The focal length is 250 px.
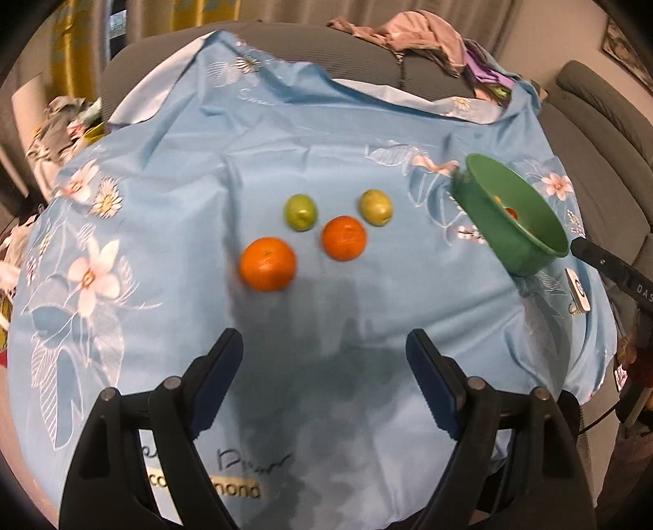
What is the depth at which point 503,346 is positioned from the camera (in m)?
0.205

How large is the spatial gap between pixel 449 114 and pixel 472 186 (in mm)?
465

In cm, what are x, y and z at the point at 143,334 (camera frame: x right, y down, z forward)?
(-15.2, 5.6, 16.0)

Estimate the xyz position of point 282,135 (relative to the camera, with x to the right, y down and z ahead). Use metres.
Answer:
(-0.064, -0.187, 0.316)

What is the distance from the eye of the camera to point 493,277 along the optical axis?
231 millimetres

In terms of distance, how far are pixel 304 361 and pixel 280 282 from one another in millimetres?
63

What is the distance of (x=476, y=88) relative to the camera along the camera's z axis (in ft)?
1.791

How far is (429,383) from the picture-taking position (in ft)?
0.267

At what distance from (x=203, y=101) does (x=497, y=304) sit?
558 mm

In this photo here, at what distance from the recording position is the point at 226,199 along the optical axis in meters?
0.225

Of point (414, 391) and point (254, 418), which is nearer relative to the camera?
point (254, 418)

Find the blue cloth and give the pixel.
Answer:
(285, 134)

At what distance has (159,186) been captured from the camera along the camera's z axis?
22.5 centimetres

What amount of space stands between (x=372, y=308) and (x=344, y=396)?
8.3cm

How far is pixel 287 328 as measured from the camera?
0.628ft

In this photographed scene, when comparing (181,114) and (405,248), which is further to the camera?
(181,114)

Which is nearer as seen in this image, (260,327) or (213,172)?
(260,327)

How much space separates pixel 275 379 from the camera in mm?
163
